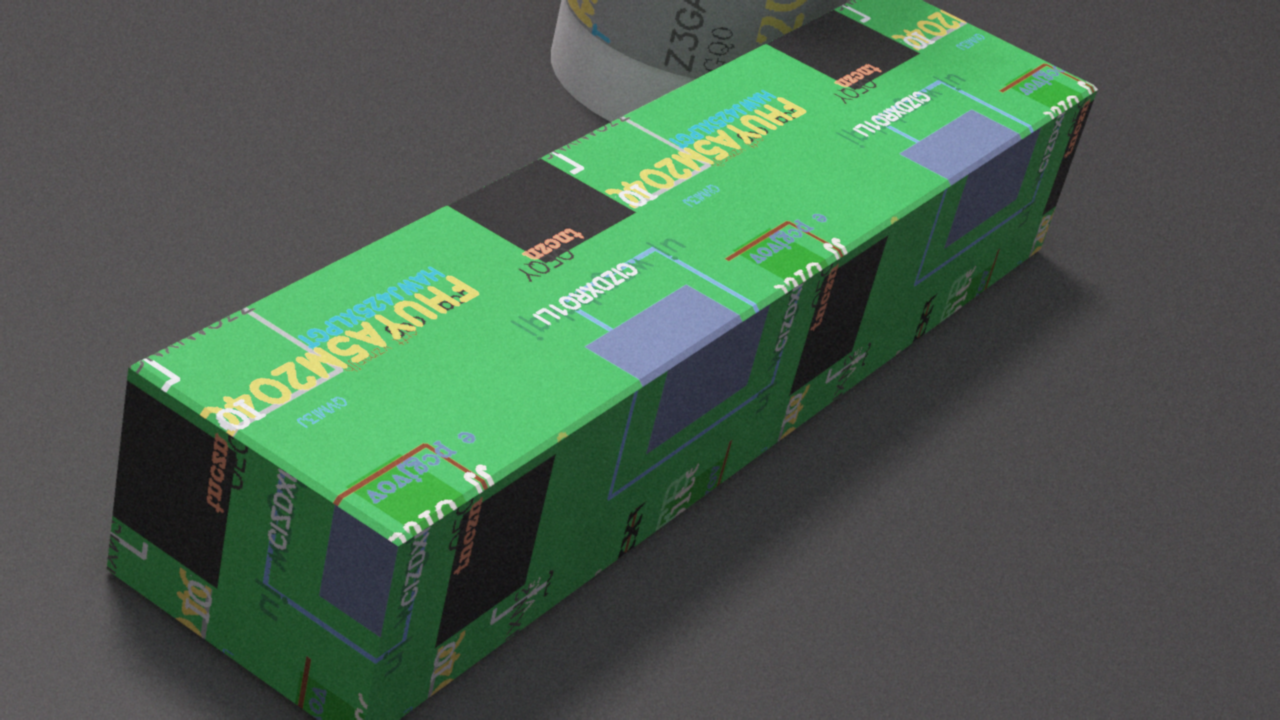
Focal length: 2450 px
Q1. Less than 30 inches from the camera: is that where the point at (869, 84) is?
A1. Yes

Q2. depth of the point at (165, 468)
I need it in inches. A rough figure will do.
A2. 13

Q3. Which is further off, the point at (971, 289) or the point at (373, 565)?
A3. point at (971, 289)

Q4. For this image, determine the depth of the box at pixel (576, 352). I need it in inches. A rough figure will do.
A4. 14

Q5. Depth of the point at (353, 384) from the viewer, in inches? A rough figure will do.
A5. 13

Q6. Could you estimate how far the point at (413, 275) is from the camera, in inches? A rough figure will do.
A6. 14

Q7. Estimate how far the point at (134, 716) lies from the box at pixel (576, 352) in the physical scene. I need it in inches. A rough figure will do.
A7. 3

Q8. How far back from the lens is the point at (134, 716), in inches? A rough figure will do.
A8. 13

